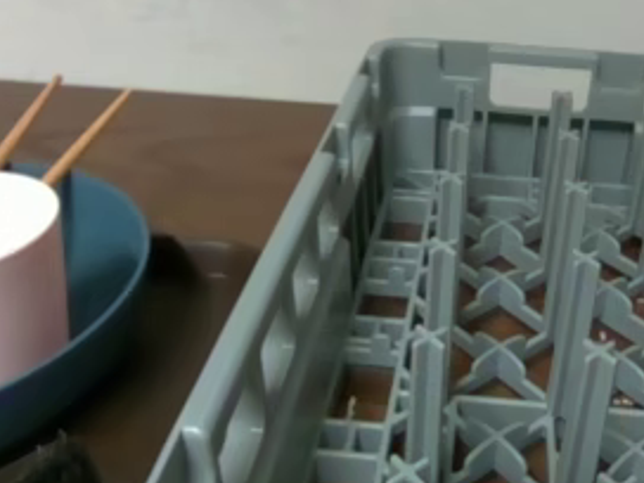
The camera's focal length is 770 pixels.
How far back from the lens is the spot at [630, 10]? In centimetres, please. Roughly 53.1 cm from the viewpoint.
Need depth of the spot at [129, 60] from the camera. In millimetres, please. 644 mm, roughly.
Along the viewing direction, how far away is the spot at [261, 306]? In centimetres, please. 24.3 cm.
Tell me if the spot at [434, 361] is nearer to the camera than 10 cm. Nope
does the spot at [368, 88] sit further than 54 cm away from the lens Nope
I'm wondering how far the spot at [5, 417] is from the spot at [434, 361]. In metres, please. Approximately 0.163 m.
